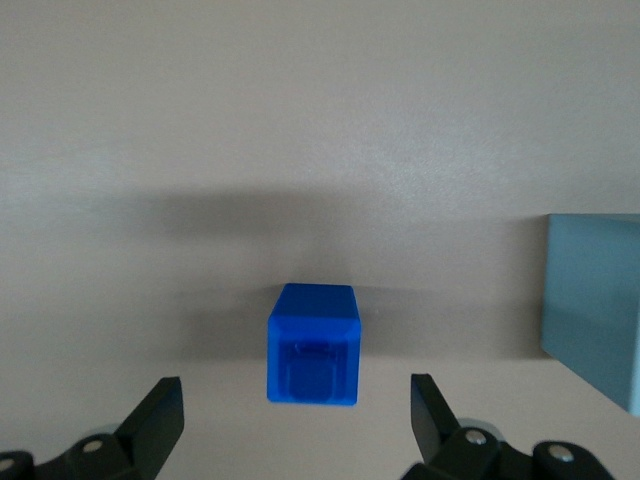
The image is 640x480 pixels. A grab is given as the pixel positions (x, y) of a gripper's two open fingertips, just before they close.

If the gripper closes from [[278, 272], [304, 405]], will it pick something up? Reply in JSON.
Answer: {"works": true}

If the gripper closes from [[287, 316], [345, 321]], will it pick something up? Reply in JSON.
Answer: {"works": false, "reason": "too_narrow"}

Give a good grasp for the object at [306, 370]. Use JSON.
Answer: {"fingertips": [[255, 338], [374, 342]]}

